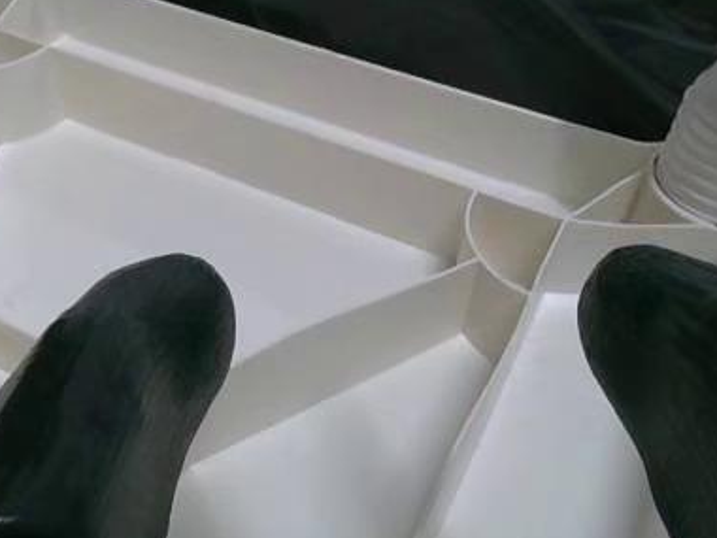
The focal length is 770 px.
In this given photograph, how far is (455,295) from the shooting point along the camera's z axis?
24.8 centimetres

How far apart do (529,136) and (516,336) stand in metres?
0.076

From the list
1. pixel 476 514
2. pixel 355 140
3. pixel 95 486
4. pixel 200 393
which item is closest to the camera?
pixel 95 486

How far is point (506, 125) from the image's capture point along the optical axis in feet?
0.886

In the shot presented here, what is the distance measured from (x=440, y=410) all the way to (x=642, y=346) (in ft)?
0.501

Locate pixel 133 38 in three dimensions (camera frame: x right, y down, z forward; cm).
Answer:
(-9.3, -9.5, 31.3)

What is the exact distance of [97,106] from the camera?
31.6 cm

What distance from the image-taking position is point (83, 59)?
30.8 cm

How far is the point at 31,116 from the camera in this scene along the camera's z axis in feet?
1.041

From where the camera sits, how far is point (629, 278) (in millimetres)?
92

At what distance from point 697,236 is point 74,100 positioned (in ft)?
0.803

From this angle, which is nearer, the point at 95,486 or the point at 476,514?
the point at 95,486

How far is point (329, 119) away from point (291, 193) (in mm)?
32

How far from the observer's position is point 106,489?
6.4cm

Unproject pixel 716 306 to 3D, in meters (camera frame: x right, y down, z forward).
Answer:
(0.035, 0.004, 0.076)

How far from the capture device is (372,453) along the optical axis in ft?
0.741

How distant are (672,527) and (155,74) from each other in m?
0.278

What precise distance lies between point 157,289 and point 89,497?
0.031 m

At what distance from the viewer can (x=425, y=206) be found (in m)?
0.274

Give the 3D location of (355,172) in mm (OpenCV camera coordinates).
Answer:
(-1, -35, 280)

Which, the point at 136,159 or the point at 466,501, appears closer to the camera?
the point at 466,501

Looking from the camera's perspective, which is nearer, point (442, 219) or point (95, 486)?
point (95, 486)

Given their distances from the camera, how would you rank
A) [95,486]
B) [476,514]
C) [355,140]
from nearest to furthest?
[95,486] → [476,514] → [355,140]
